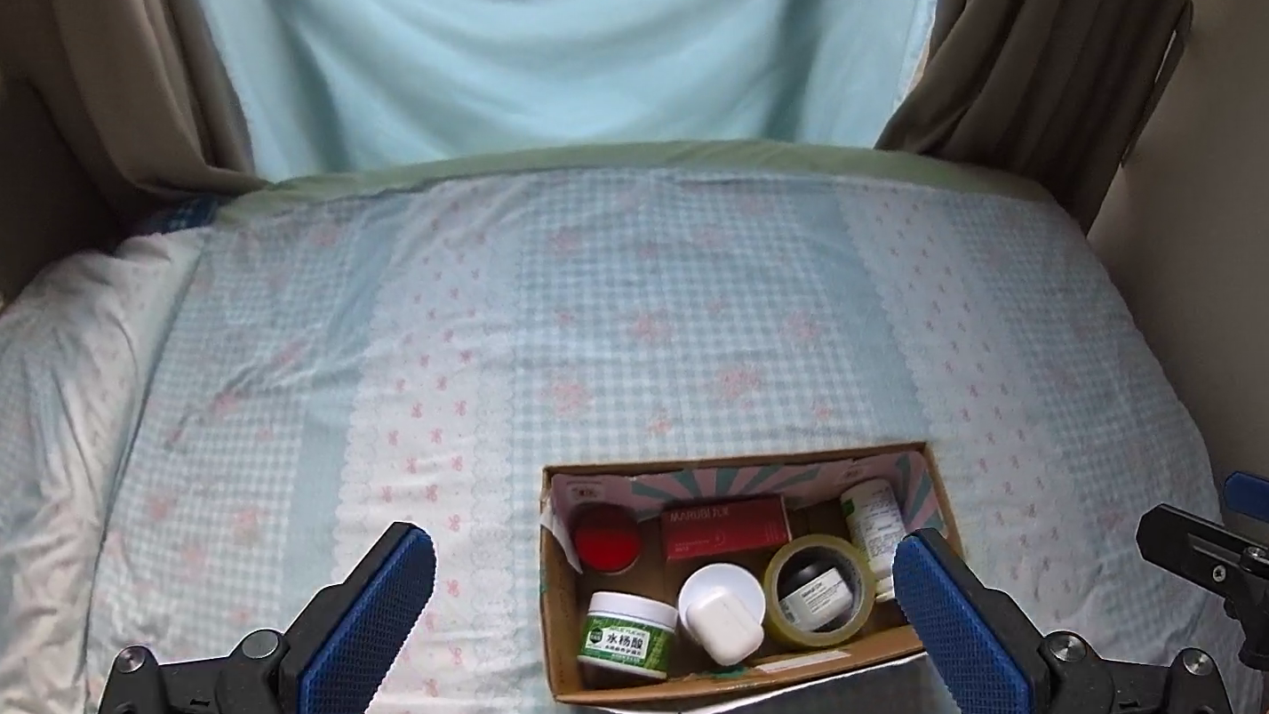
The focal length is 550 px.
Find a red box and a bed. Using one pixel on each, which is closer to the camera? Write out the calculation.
Red box: pixel (728, 528), depth ~ 43.8 cm
Bed: pixel (666, 328), depth ~ 58.9 cm
Comparison: 43.8 < 58.9
Closer to the camera: red box
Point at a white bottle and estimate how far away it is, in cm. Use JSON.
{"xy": [875, 519], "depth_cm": 43.8}
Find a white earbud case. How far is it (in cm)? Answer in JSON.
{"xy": [728, 621], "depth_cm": 37.4}
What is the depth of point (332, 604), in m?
0.082
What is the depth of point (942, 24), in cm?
67.8
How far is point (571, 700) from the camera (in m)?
0.305
